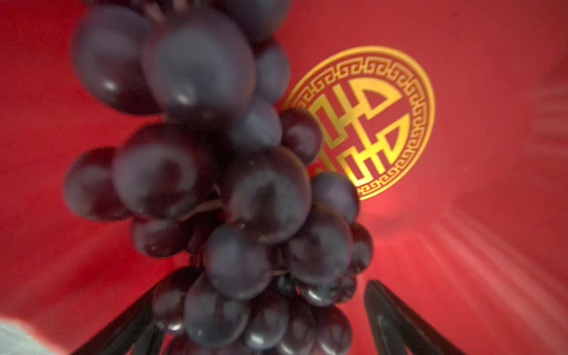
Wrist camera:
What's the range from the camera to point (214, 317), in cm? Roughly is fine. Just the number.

5

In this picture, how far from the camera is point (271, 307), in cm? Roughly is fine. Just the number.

7

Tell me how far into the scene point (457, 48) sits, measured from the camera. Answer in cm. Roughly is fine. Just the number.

6

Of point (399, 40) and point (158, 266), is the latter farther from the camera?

yes

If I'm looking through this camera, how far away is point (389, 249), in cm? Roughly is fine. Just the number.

11

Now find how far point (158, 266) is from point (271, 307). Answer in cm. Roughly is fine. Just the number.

6

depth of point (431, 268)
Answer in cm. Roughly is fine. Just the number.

10

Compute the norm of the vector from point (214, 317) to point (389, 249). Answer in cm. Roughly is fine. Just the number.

10

